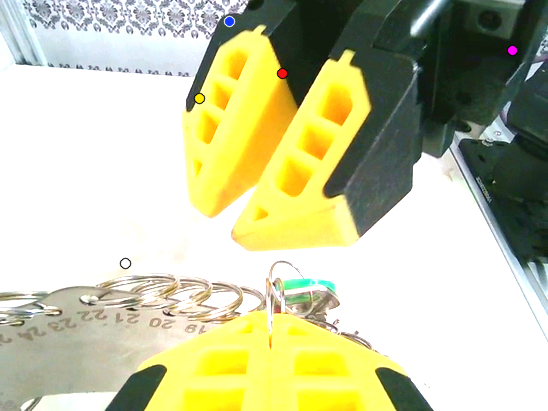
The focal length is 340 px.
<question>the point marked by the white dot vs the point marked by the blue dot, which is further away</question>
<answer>the point marked by the white dot</answer>
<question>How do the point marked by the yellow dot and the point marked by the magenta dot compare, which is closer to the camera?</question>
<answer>the point marked by the magenta dot</answer>
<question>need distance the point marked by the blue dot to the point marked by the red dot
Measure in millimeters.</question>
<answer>~26mm</answer>
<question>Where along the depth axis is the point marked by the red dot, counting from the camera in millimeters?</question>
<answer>~119mm</answer>
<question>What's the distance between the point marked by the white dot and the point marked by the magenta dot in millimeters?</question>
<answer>~306mm</answer>
